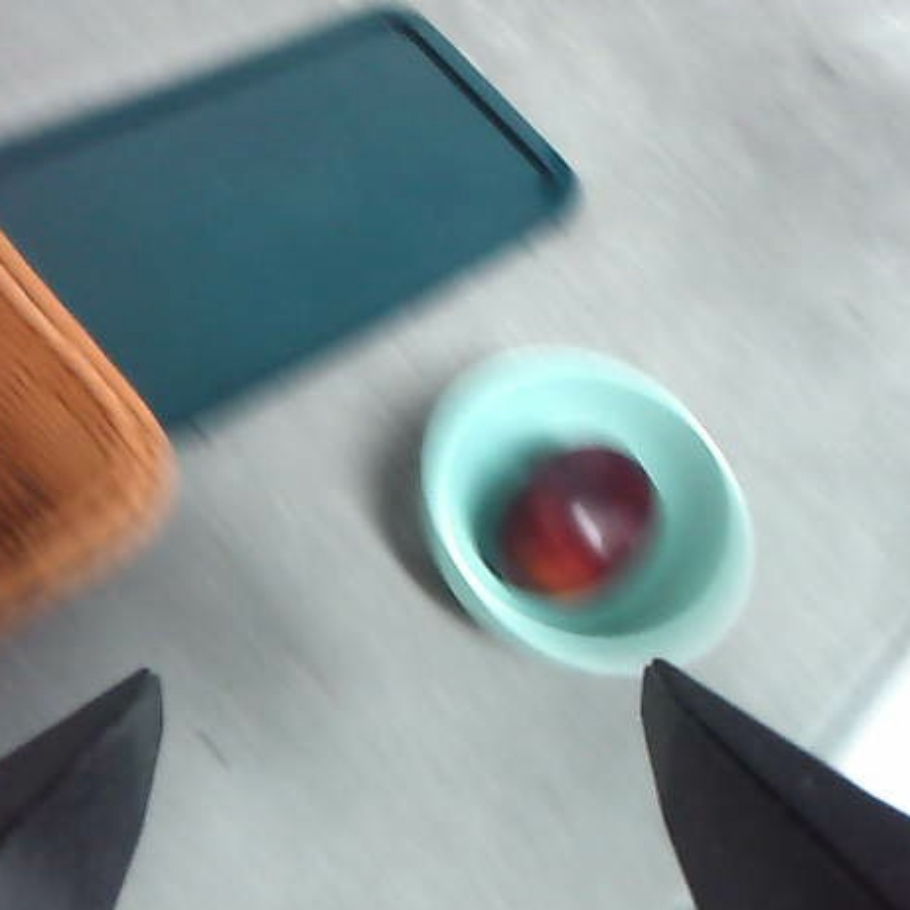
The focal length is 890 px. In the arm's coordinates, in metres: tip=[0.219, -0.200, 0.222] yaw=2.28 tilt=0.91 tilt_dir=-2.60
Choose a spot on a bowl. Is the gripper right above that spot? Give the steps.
Bowl: at (468, 451)
Spot straight below the gripper: (286, 874)
Gap right in the image ≈ 0.060 m
Gap up in the image ≈ 0.151 m
Image right, in the arm's axes = (cos(yaw), sin(yaw)) = (cos(2.28), sin(2.28)) = (-0.651, 0.759)
Image up, in the arm's axes = (-sin(yaw), cos(yaw)) = (-0.759, -0.651)
Move = gap right · image right + gap up · image up = 0.060 · (-0.651, 0.759) + 0.151 · (-0.759, -0.651) = (-0.154, -0.053) m
New position = tip + move = (0.219, -0.200) + (-0.154, -0.053) = (0.065, -0.253) m
Distance to move = √((-0.154)² + (-0.053)²) = 0.163 m
Lined up (within 0.02 m)? 0.163 ≥ 0.02, so no
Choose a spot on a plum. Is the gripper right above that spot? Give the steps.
Plum: at (579, 518)
Spot straight below the gripper: (286, 874)
Gap right in the image ≈ 0.091 m
Gap up in the image ≈ 0.110 m
Image right, in the arm's axes = (cos(yaw), sin(yaw)) = (cos(2.28), sin(2.28)) = (-0.651, 0.759)
Image up, in the arm's axes = (-sin(yaw), cos(yaw)) = (-0.759, -0.651)
Move = gap right · image right + gap up · image up = 0.091 · (-0.651, 0.759) + 0.110 · (-0.759, -0.651) = (-0.143, -0.003) m
New position = tip + move = (0.219, -0.200) + (-0.143, -0.003) = (0.076, -0.203) m
Distance to move = √((-0.143)² + (-0.003)²) = 0.143 m
Lined up (within 0.02 m)? 0.143 ≥ 0.02, so no
